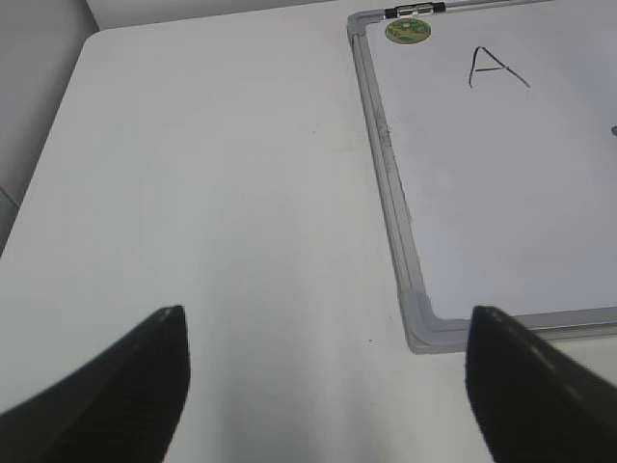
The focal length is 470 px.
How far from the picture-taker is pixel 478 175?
44.0 cm

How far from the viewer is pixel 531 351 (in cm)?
9.2

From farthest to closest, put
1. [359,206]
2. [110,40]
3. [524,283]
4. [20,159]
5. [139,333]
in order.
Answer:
1. [110,40]
2. [20,159]
3. [359,206]
4. [524,283]
5. [139,333]

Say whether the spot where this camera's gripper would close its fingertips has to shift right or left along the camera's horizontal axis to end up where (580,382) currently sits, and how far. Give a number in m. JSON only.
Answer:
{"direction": "right", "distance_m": 0.045}

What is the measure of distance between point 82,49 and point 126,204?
1.005 ft

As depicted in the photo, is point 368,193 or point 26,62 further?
point 26,62

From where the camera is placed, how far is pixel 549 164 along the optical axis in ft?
1.44

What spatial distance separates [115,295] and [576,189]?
0.41 meters

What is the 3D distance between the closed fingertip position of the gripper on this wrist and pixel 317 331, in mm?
252

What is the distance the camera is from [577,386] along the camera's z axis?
0.265 feet

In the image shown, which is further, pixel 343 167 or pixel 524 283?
pixel 343 167

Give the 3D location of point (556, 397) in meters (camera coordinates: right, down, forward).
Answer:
(0.041, 0.030, 0.078)

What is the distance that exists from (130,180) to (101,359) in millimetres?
421

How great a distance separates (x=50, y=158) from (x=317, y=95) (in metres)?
0.30

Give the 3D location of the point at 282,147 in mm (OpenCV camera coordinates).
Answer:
(-27, -72, 494)

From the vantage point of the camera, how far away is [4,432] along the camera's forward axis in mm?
68

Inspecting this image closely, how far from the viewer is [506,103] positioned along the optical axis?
495 millimetres

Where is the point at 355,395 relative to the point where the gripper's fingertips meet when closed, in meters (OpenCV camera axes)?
(0.030, 0.094, 0.213)

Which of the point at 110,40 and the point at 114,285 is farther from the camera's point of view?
the point at 110,40

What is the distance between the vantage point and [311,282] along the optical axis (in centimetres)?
39.2

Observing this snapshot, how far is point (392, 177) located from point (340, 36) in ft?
0.82

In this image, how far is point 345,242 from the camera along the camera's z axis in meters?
0.41

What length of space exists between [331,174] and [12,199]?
1.103 ft

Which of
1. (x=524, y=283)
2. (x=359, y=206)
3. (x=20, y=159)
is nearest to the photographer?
(x=524, y=283)

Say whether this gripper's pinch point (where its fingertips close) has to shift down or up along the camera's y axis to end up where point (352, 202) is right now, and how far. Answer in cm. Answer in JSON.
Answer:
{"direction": "up", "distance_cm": 4.4}

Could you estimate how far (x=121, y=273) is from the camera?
1.359 ft

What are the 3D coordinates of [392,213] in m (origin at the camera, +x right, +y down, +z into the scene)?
(0.075, -0.002, 0.422)
